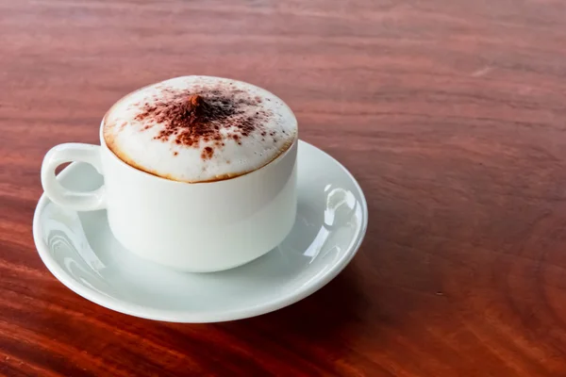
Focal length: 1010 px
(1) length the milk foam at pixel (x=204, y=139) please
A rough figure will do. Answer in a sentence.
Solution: It comes to about 0.08 m.
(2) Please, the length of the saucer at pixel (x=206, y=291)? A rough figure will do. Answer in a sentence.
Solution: I'd put the saucer at pixel (x=206, y=291) at 0.14 m.
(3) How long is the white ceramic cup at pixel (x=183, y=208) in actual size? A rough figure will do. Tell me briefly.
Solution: About 0.11 m, I think.
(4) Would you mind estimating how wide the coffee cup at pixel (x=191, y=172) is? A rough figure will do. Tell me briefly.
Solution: About 0.08 m across.
